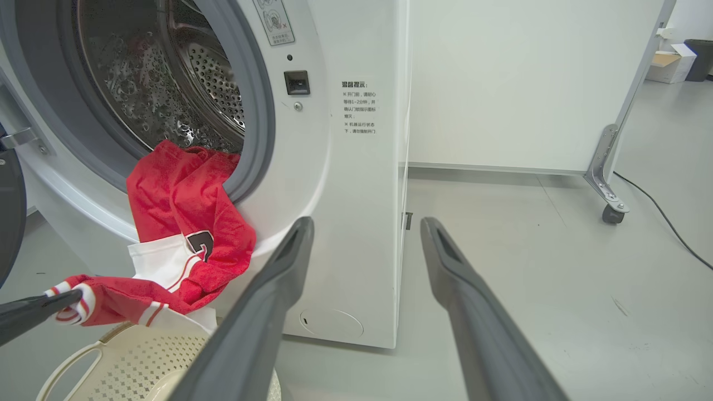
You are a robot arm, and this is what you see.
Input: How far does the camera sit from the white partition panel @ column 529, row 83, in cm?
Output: Maybe 69.2 centimeters.
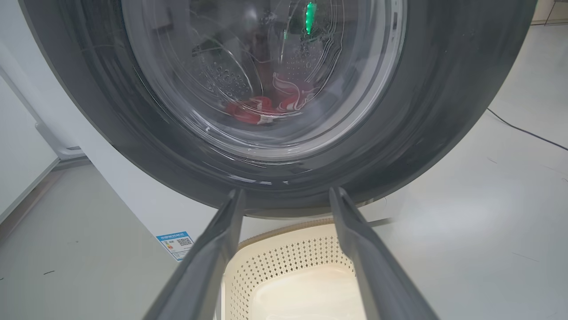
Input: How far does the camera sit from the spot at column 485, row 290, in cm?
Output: Maybe 40.5 centimeters.
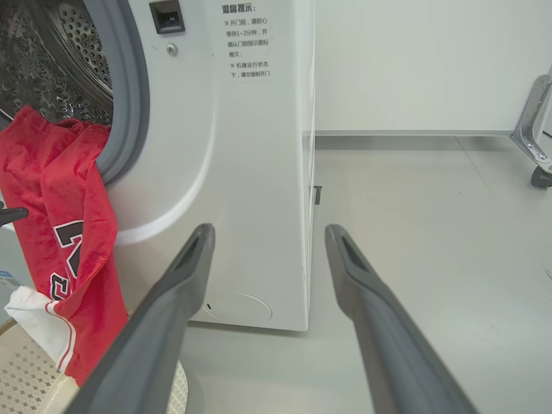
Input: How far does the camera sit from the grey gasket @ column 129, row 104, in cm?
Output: Maybe 22.6 centimeters.
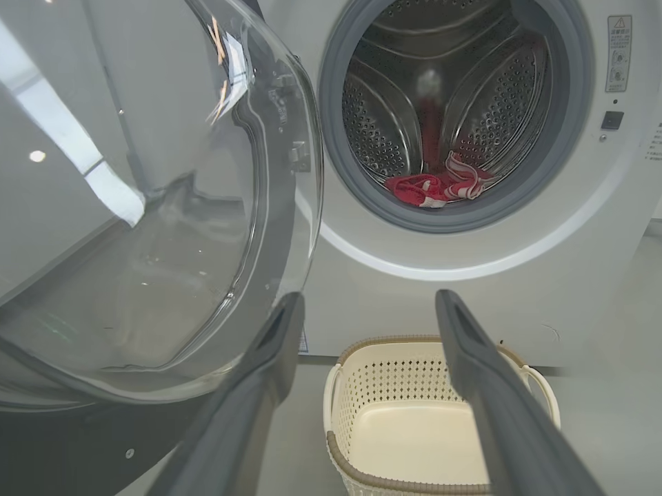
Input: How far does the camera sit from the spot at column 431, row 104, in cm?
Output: Maybe 66.1 centimeters.
